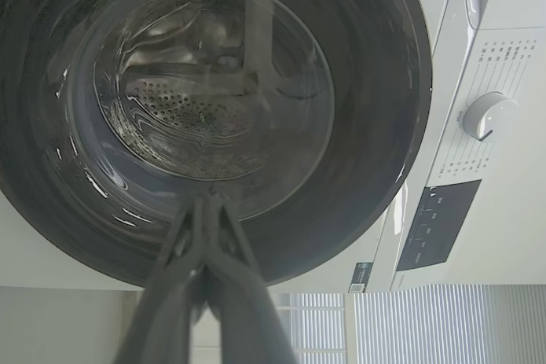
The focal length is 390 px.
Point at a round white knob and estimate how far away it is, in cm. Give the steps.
Pixel: (488, 121)
Edge pixels: (477, 140), (504, 95)
Size in pixels = sqrt((504 - 477)^2 + (140 - 95)^2) = 52 px
True size ≈ 5.8 cm
Depth = focal length * true size / size in pixels = 390 * 5.8 / 52 = 43.5 cm
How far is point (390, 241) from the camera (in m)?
0.556
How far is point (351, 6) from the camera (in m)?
0.357
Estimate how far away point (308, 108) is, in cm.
44.7
